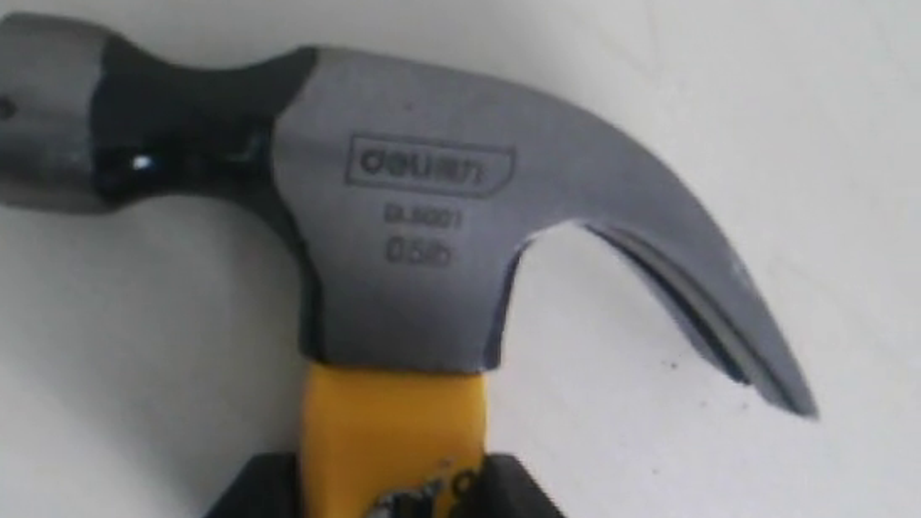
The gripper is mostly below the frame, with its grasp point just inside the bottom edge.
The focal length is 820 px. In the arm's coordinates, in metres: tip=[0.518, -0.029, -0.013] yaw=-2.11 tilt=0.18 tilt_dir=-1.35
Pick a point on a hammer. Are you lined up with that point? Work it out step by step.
Hammer: at (400, 197)
Going straight down, the gripper lands at: (391, 514)
Gap right in the picture: about -0.001 m
Gap up in the picture: about 0.047 m
Picture right, in the arm's axes = (cos(yaw), sin(yaw)) = (cos(-2.11), sin(-2.11)) = (-0.513, -0.858)
Picture up, in the arm's axes = (-sin(yaw), cos(yaw)) = (0.858, -0.513)
Move = gap right * picture right + gap up * picture up = -0.001 * (-0.513, -0.858) + 0.047 * (0.858, -0.513) = (0.041, -0.023) m
Goal = tip + move = (0.518, -0.029) + (0.041, -0.023) = (0.559, -0.052) m
Length of the move = sqrt(0.041^2 + (-0.023)^2) = 0.047 m
Lined up (within 0.02 m)? 0.047 >= 0.02, so no
